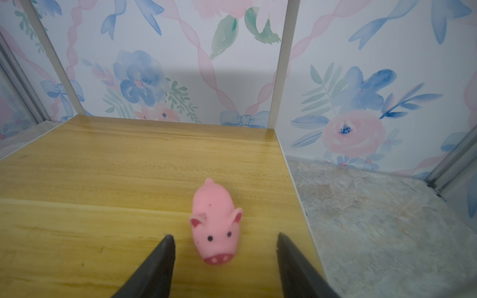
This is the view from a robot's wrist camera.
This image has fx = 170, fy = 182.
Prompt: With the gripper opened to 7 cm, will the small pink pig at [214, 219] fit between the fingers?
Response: yes

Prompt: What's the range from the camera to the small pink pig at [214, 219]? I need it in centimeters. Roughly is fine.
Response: roughly 10 cm

